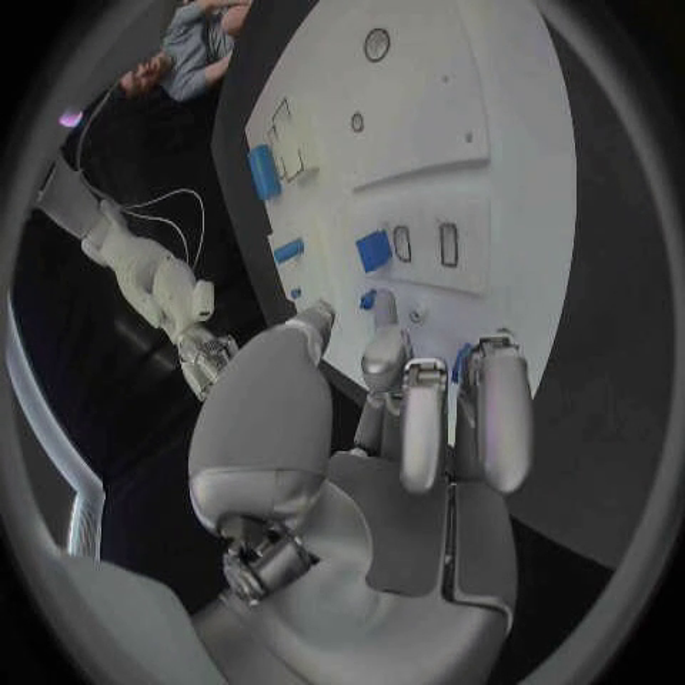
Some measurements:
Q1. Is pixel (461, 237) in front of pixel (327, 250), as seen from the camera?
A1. Yes.

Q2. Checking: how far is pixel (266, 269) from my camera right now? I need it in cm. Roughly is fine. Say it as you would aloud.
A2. Forty-two centimetres.

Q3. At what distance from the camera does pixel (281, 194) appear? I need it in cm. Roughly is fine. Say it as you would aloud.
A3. Twenty-three centimetres.

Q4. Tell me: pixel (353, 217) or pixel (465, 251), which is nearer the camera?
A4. Pixel (465, 251).

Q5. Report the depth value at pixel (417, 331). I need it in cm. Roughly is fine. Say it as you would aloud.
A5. Seventeen centimetres.

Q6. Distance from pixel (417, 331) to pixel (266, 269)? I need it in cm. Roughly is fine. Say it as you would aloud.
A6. Thirty-eight centimetres.

